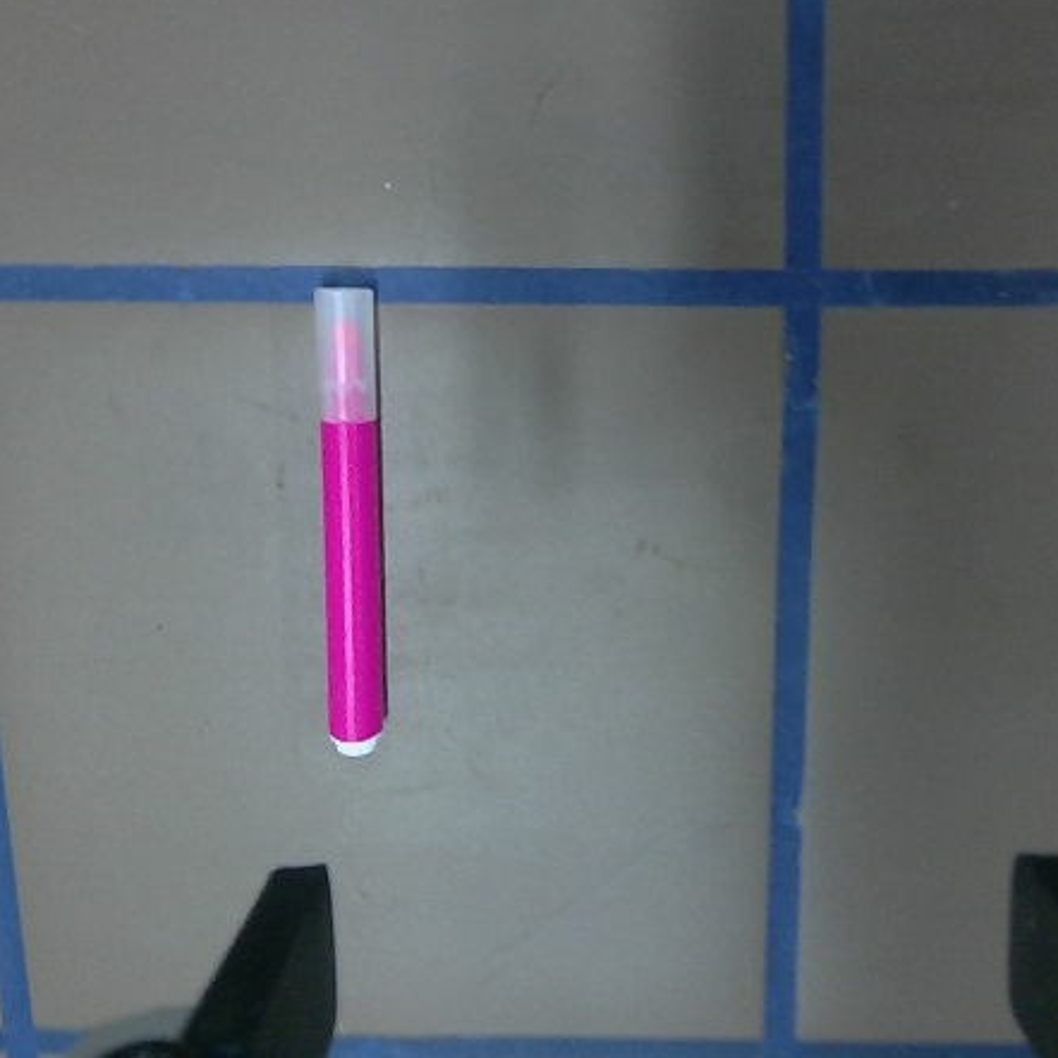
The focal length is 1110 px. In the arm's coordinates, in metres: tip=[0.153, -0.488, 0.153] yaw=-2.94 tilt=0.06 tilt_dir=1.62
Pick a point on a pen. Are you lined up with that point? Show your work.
Pen: pixel (345, 309)
Going straight down, the gripper lands at: (630, 589)
Error right in the image ≈ -0.075 m
Error up in the image ≈ 0.082 m
Image right, in the arm's axes = (cos(yaw), sin(yaw)) = (cos(-2.94), sin(-2.94)) = (-0.980, -0.200)
Image up, in the arm's axes = (-sin(yaw), cos(yaw)) = (0.200, -0.980)
Move = error right × image right + error up × image up = -0.075 × (-0.980, -0.200) + 0.082 × (0.200, -0.980) = (0.090, -0.065) m
Target = tip + move = (0.153, -0.488) + (0.090, -0.065) = (0.243, -0.553) m
Length of the move = √(0.090² + (-0.065)²) = 0.111 m
Lined up (within 0.02 m)? 0.111 ≥ 0.02, so no
